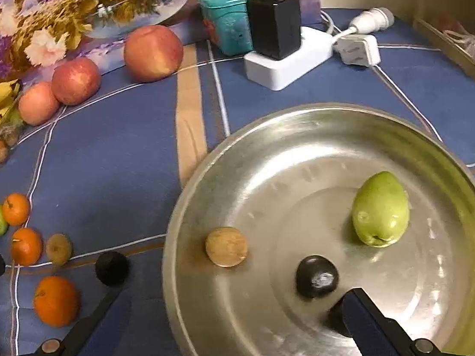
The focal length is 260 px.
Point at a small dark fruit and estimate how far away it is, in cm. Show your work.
Position in the image: (316, 275)
Endpoints: (295, 281), (337, 270)
Size in pixels = √((337 - 295)² + (281 - 270)²) = 43 px
True size ≈ 2.6 cm
Depth = focal length × true size / size in pixels = 260 × 2.6 / 43 = 15.7 cm
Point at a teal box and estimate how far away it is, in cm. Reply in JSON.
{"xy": [225, 19], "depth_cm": 24.9}
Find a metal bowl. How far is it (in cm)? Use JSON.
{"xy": [266, 350], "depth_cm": 14.6}
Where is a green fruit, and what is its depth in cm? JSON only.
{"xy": [380, 213], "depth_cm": 14.0}
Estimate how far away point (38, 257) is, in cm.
19.9
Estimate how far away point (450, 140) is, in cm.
19.3
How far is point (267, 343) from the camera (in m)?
0.148
